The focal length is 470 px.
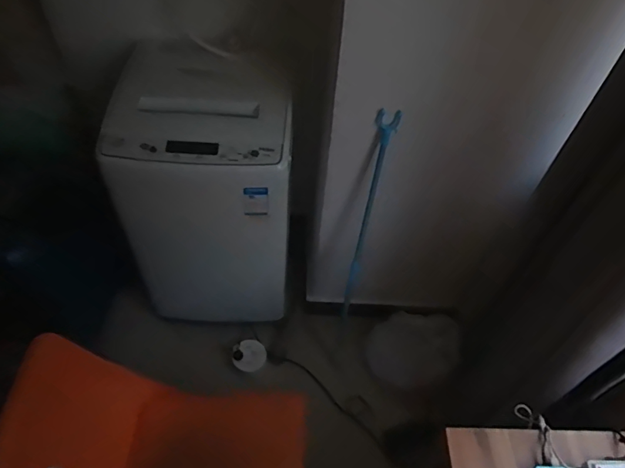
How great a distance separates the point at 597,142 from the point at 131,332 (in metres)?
1.51

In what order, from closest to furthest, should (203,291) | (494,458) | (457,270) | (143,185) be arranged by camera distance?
(494,458), (143,185), (457,270), (203,291)

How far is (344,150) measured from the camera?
4.151ft

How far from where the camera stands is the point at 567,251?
1.09 meters

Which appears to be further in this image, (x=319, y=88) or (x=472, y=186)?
(x=319, y=88)

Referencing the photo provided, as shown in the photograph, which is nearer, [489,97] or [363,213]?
[489,97]

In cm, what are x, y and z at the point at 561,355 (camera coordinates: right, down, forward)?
(55.4, 27.0, 104.1)

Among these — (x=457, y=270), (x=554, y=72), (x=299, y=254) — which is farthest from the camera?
(x=299, y=254)

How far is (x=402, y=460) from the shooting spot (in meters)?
1.42

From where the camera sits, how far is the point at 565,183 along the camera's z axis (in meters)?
1.10

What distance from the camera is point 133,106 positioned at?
3.979ft

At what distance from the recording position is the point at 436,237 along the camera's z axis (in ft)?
4.49

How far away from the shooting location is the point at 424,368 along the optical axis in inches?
63.28

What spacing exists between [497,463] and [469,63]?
0.86 m

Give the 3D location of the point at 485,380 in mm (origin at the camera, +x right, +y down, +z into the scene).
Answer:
(476, 403, 1289)

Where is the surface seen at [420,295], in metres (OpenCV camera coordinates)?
(0.347, 0.199, 1.509)

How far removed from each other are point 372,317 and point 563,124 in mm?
954

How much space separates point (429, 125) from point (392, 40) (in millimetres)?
253

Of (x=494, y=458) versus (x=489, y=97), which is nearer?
(x=494, y=458)

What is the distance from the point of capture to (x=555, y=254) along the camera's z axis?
115.0 cm

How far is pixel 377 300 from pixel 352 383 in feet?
1.08

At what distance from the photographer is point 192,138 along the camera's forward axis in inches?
48.19

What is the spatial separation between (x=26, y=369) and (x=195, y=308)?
2.500ft
